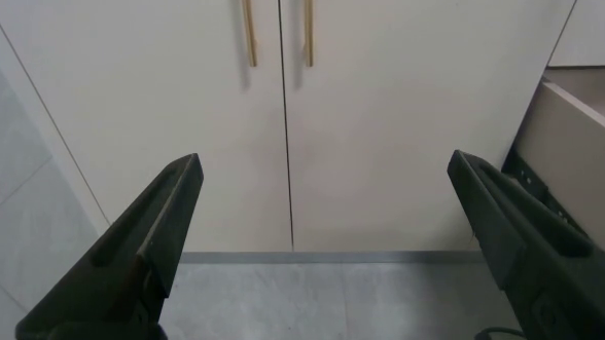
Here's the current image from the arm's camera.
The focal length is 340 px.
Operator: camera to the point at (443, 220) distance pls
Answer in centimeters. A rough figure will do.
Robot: Maybe 70cm.
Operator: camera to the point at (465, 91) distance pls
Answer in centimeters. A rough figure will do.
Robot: Maybe 53cm.
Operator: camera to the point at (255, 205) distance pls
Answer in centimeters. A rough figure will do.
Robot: Maybe 68cm.
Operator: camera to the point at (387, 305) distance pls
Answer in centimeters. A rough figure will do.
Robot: Maybe 77cm.
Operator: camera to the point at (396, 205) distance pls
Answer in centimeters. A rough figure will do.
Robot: Maybe 68cm.
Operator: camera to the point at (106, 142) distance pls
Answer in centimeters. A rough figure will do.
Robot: Maybe 58cm.
